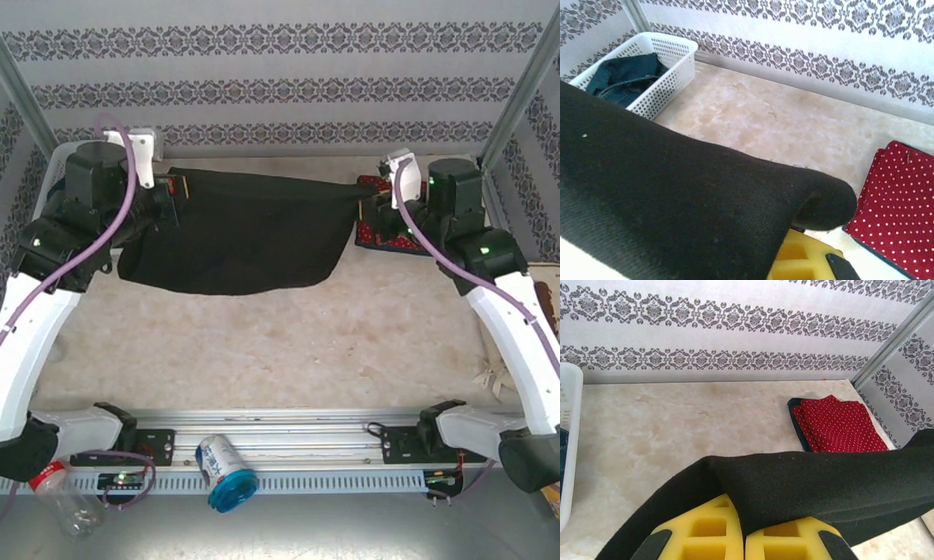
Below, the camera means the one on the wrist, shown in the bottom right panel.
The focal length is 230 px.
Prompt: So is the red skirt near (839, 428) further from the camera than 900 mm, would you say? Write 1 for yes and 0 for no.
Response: 0

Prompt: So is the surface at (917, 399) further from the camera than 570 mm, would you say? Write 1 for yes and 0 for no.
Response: 1

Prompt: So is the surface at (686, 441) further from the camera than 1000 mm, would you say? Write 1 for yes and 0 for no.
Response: 0

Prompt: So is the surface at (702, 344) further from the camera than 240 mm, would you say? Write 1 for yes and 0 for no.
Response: 1

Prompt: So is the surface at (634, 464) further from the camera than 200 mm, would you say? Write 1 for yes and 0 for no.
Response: 1

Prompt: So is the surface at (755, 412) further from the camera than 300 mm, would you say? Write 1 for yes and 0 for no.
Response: 1

